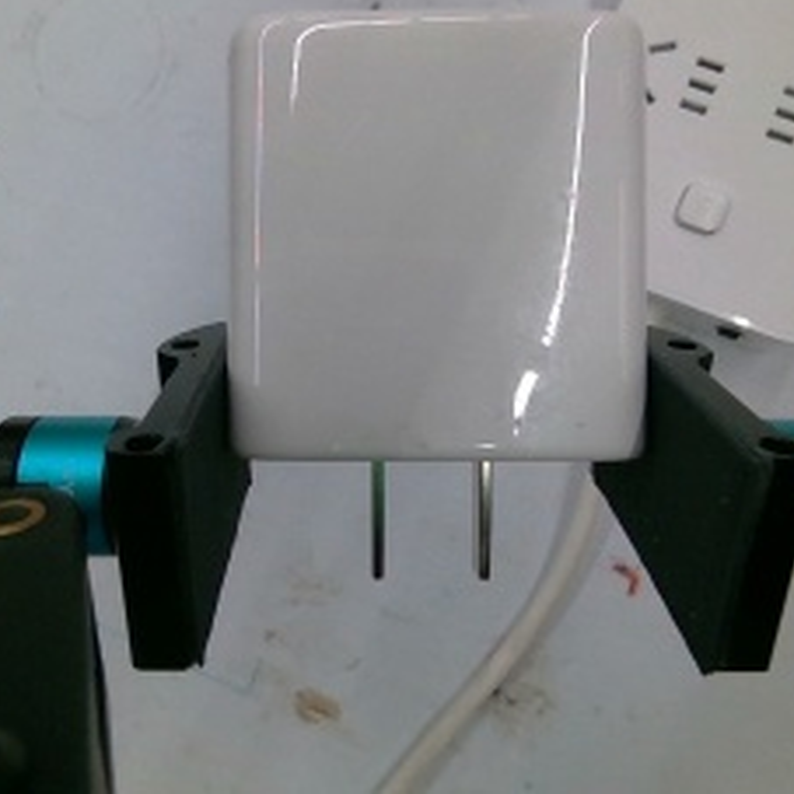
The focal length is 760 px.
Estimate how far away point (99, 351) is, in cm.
27.0
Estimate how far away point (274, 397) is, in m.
0.097
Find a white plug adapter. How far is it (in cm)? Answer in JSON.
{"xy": [435, 330], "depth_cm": 9.4}
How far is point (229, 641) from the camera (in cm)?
26.0
